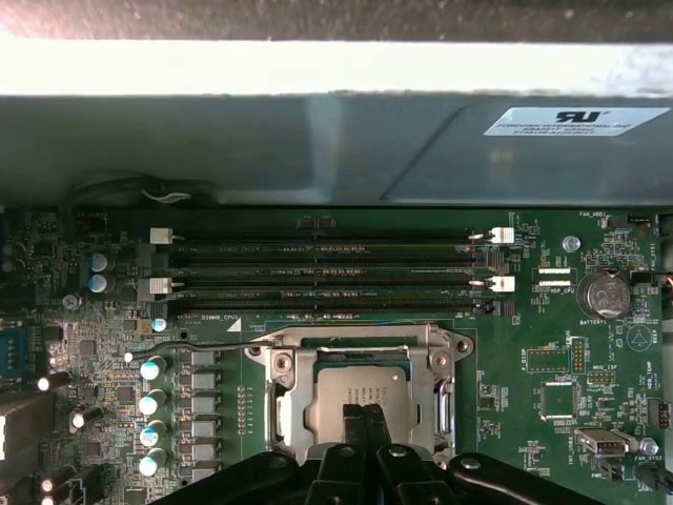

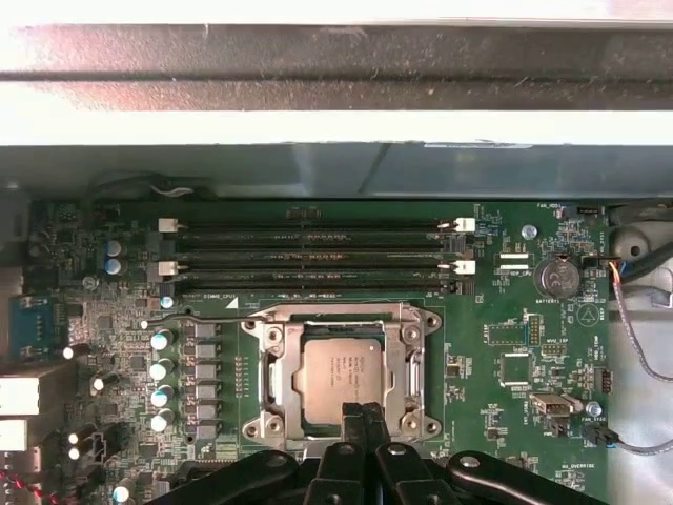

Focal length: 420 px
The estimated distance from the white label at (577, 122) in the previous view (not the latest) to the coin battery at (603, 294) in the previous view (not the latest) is 0.134 m.
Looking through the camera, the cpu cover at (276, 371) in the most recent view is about 0.208 m away.
